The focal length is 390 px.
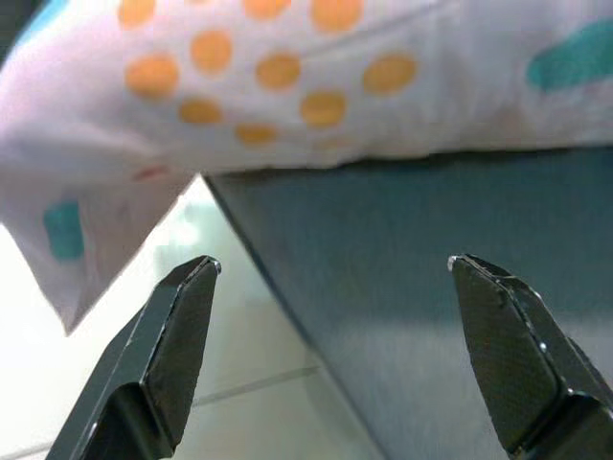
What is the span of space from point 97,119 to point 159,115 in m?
0.023

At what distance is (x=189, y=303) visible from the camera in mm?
89

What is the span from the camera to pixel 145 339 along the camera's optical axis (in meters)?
0.073

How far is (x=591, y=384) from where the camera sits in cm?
6.6

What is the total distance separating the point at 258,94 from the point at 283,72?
1.4 cm

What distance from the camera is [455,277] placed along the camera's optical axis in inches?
4.51

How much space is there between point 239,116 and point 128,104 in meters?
0.042

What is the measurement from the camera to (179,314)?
8.2cm

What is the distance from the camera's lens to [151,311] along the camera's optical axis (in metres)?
0.079

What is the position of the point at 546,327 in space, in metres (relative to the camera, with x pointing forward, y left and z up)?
(0.076, -0.046, -0.019)

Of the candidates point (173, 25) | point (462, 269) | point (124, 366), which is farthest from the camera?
point (173, 25)

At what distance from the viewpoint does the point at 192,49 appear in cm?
14.2

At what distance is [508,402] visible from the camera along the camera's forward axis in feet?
0.264

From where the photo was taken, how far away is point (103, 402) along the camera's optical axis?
63 mm

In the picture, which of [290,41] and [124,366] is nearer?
[124,366]

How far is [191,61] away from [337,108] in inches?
2.39

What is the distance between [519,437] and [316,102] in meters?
0.132

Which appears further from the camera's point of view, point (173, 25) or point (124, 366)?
point (173, 25)

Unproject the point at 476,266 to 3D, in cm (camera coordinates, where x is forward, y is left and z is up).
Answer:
(10.1, -4.3, -1.0)

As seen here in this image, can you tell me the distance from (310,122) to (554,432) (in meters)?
0.138

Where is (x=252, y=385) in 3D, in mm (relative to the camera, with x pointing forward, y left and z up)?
(587, 86, -237)

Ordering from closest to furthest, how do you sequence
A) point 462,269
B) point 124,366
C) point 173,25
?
point 124,366 < point 462,269 < point 173,25

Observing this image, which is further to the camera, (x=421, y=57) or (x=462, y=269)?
(x=421, y=57)
